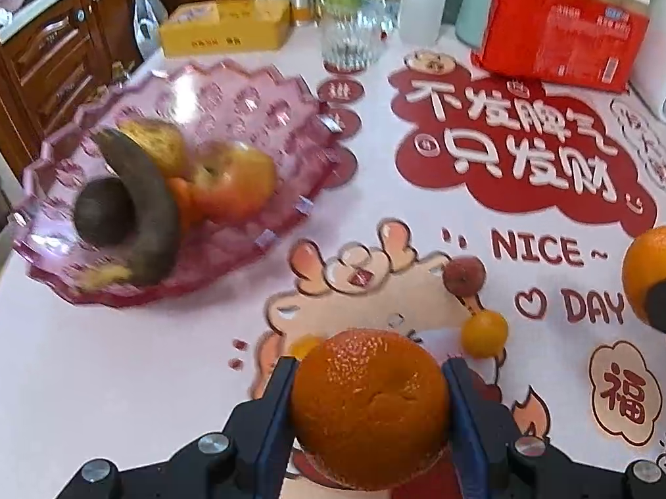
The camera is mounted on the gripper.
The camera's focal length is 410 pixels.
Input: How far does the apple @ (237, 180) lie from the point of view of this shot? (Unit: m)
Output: Roughly 0.27 meters
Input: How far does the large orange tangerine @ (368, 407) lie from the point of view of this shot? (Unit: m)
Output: Roughly 0.09 meters
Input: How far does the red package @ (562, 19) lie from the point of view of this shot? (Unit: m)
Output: Roughly 0.42 meters
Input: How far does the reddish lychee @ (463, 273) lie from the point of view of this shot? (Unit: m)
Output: Roughly 0.29 meters
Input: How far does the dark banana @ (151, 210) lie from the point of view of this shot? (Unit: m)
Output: Roughly 0.25 meters
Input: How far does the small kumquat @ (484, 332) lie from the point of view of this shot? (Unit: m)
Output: Roughly 0.26 meters
